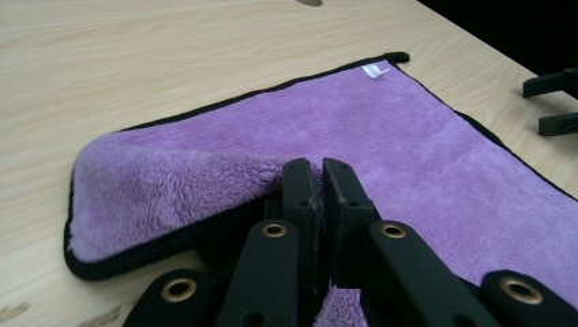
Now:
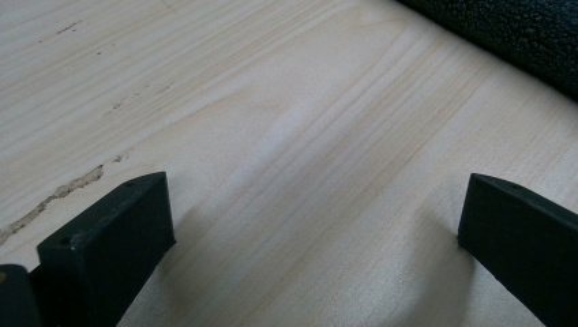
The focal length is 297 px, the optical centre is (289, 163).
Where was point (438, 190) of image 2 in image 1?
out of view
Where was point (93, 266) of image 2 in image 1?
on the gripper
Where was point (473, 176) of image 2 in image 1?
on the gripper
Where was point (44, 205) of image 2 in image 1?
out of view
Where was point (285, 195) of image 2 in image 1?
out of view
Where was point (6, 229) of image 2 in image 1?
out of view
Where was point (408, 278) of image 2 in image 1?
out of view
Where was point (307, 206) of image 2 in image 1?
out of view
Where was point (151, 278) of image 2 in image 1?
out of view
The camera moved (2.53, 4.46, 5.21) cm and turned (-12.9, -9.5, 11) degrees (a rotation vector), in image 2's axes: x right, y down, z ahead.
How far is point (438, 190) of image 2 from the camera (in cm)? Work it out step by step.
Same point in image 1: out of view, so can't triangulate
Estimated depth ≈ 10.5 cm
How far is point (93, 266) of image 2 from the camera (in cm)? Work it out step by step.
Same point in image 1: it moves with the camera, so can't triangulate
Estimated depth ≈ 5.6 cm
